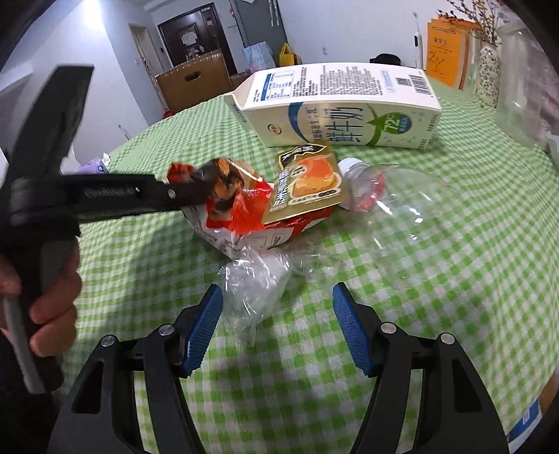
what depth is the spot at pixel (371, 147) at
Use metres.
0.209 metres

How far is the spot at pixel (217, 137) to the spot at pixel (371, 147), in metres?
0.226 metres

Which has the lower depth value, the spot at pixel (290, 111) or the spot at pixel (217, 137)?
the spot at pixel (290, 111)

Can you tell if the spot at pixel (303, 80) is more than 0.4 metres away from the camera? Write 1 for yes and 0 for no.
0

